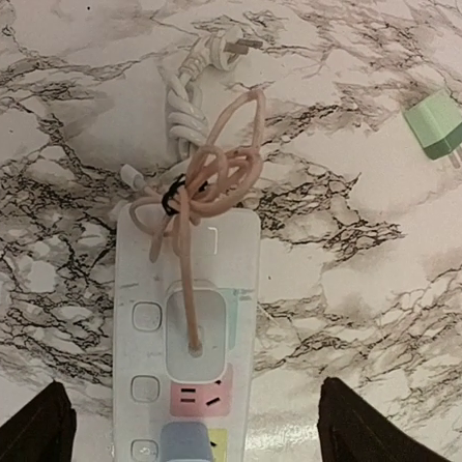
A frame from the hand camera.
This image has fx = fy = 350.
Input: Please estimate the fingertips' distance from the small blue-grey block. Measure in inches. Answer in JSON.
Output: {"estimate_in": 3.4}
Input: Is the white power strip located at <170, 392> positioned less than 8 in from the arm's fingertips? Answer in JSON.
Output: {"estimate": true}
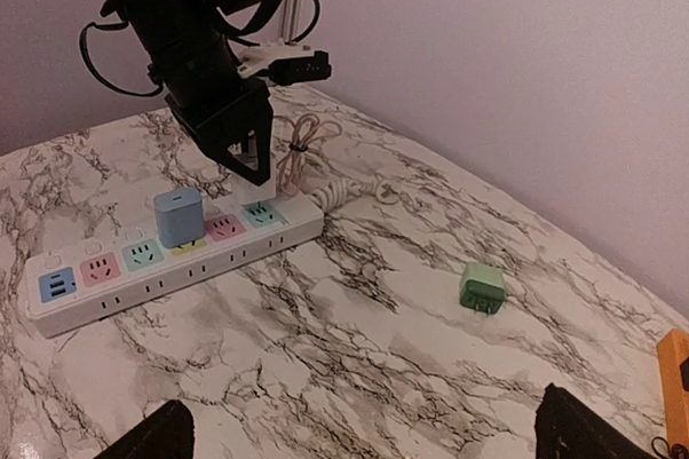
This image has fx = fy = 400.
Input: Please estimate the fingertips' distance from the power strip located at <87, 281>. Measure in inches. Answer in JSON.
Output: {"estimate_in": 11.5}
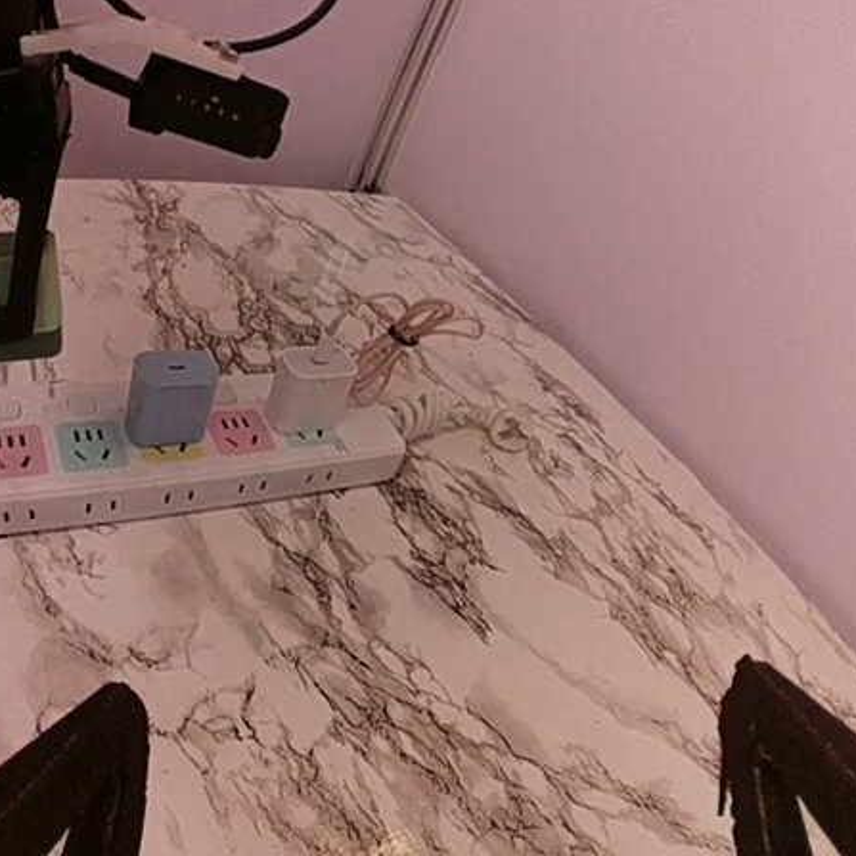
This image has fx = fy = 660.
Input: Please estimate the fingertips' distance from the plug located at <311, 387>. Measure in inches. Answer in JSON.
Output: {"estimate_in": 10.8}
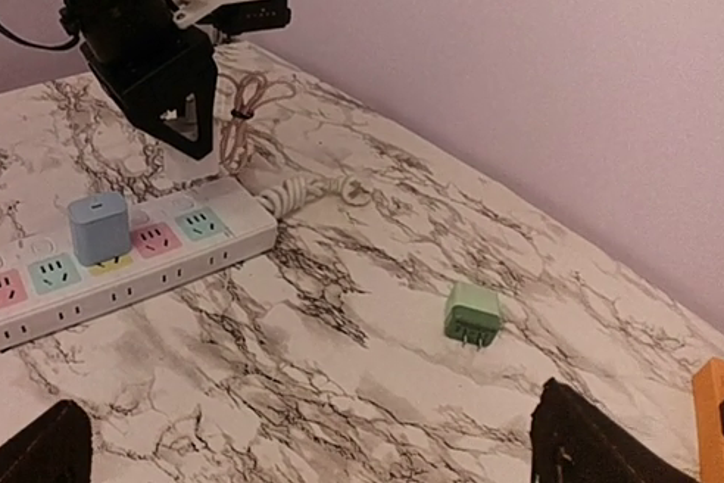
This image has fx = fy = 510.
Input: Please estimate the fingertips' distance from the small blue-grey block. Measure in inches. Answer in JSON.
Output: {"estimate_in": 10.9}
